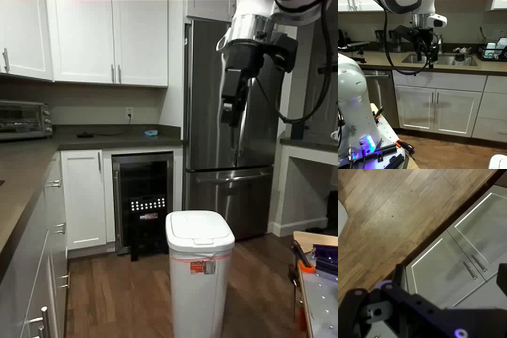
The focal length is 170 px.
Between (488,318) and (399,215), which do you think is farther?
(399,215)

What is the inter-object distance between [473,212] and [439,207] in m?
0.273

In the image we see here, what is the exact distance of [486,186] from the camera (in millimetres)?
1247

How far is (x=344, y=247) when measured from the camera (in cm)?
129.2

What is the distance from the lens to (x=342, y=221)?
3.421 ft

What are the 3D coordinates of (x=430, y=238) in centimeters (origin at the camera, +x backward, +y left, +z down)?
(-137.2, -6.6, -12.2)

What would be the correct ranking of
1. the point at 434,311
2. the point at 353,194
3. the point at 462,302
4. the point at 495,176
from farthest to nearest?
the point at 495,176 > the point at 353,194 > the point at 462,302 > the point at 434,311

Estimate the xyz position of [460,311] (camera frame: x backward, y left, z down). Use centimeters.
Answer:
(-9.5, -2.1, 3.2)

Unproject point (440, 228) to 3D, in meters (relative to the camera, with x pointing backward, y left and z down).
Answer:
(-1.345, -0.139, -0.195)

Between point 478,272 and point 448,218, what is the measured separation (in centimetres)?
65.9

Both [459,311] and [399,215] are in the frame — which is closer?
[459,311]

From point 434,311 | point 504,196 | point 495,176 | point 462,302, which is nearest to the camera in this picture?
point 434,311

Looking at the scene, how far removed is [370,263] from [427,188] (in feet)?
2.397

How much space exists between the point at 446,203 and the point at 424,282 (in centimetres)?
60.6

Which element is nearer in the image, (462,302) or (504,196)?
(462,302)

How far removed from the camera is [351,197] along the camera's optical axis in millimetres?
1132

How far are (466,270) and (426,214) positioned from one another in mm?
610

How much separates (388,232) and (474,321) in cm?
125.3

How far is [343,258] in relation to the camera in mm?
1330

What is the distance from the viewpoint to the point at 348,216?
3.904ft

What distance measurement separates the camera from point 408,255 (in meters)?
1.413

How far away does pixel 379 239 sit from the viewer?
1306mm

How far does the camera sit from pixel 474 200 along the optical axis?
4.207 feet
